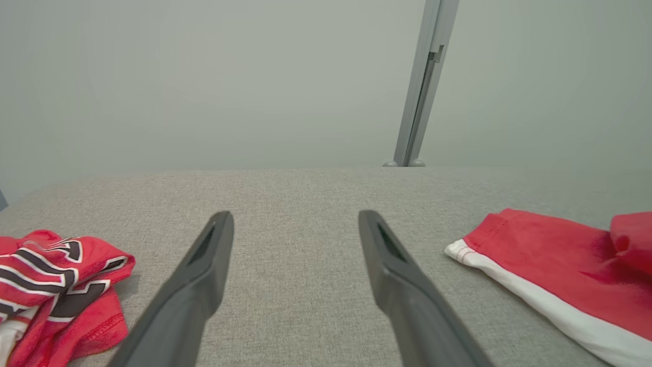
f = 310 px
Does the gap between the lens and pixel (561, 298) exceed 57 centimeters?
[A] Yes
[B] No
[B]
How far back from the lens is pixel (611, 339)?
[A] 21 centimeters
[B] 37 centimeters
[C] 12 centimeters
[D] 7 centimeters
[A]
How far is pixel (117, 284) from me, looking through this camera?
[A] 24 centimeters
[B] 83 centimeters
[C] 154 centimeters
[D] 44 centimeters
[A]
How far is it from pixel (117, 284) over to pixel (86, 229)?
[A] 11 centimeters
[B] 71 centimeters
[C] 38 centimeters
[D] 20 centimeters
[A]
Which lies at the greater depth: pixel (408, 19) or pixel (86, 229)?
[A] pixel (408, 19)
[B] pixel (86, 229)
[A]
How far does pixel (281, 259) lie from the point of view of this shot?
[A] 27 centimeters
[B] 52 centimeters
[A]
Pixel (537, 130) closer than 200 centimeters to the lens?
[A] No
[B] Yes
[B]
